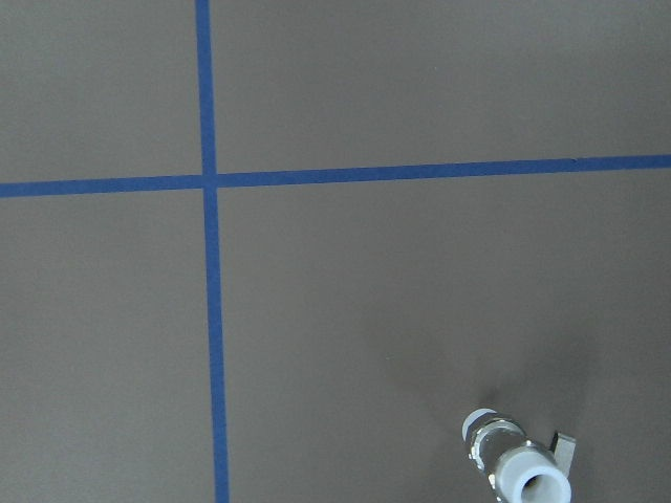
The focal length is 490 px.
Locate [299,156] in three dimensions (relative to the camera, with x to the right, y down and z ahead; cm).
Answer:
(-2.6, -7.1, 35.5)

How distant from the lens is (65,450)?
35.2 cm

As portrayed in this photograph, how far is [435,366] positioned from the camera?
14.23 inches

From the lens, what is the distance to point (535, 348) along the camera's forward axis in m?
0.364

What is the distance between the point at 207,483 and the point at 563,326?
28.8 cm

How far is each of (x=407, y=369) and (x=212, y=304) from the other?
0.496 ft

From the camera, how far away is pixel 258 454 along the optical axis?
35.7 cm

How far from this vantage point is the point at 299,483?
0.359 meters

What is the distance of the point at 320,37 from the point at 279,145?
8.4cm

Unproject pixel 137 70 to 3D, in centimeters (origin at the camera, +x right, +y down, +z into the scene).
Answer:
(-14.2, -13.2, 34.9)

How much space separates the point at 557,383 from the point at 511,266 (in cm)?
9.4

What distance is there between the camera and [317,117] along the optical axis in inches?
13.96

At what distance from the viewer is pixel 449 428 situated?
1.190ft

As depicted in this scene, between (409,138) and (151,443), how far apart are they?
0.958 feet

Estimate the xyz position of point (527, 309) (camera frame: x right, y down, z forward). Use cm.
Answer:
(14.3, 4.2, 36.3)

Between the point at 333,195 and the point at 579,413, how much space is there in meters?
0.247

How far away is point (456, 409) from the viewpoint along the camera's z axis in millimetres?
363

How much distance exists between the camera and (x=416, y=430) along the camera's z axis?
362 mm
